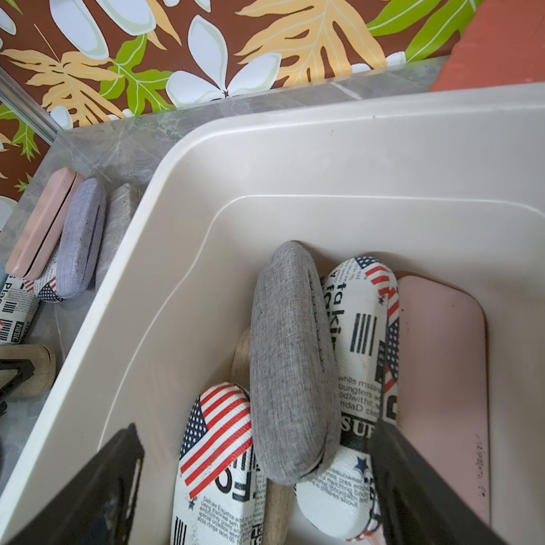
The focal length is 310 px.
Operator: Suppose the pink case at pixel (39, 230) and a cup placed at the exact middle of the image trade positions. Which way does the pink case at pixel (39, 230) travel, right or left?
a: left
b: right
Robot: b
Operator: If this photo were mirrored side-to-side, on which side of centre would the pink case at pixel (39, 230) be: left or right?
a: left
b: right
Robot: b
